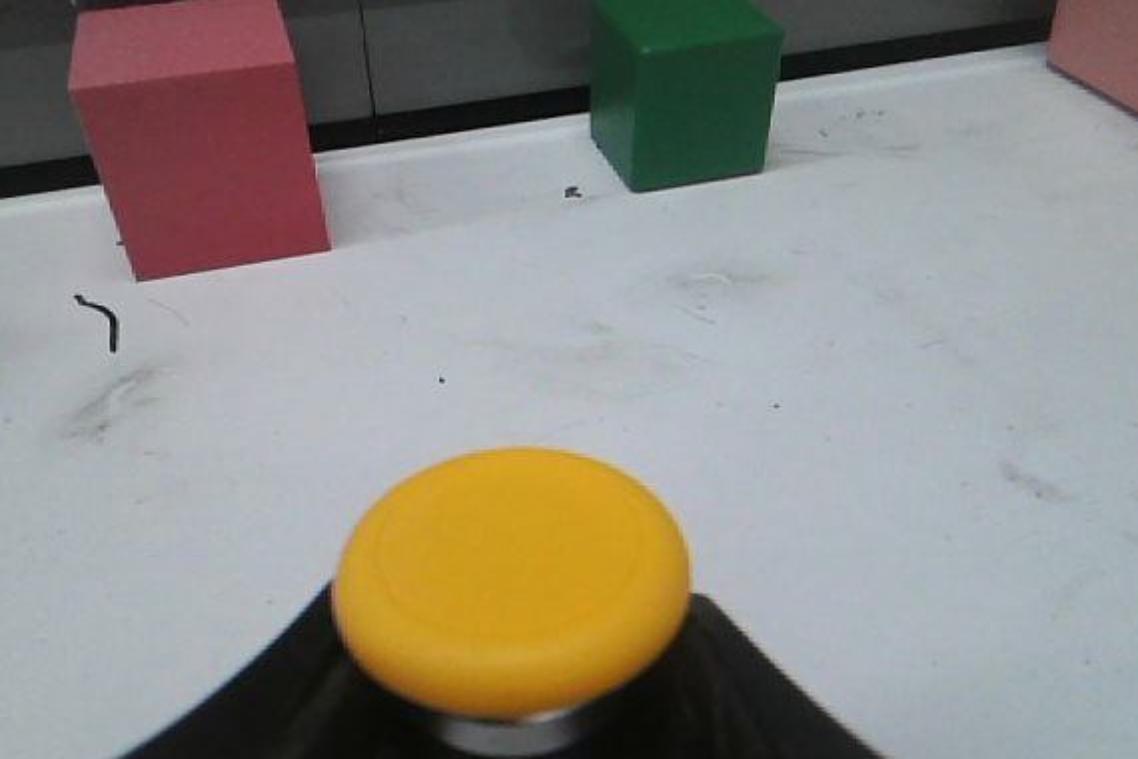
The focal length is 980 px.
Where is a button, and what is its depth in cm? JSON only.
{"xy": [512, 586], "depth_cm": 10.0}
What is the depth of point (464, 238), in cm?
31.6
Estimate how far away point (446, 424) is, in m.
0.25
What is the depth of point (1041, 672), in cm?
18.9
